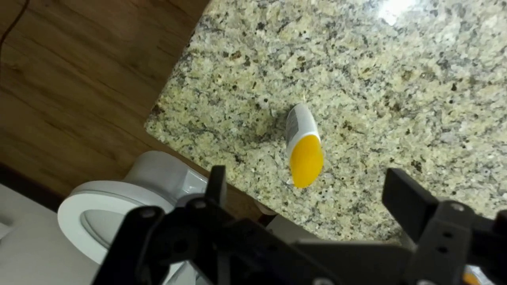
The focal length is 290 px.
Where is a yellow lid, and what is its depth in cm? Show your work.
Pixel: (307, 155)
Endpoints: (300, 139), (312, 182)
Span in the image = √((312 - 300)² + (182 - 139)²) = 45 px
Actual span ≈ 3.7 cm
Distance = focal length × actual span / span in the image = 290 × 3.7 / 45 = 23.8 cm
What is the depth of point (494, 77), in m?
0.296
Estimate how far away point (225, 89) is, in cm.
32.1
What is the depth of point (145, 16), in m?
1.057
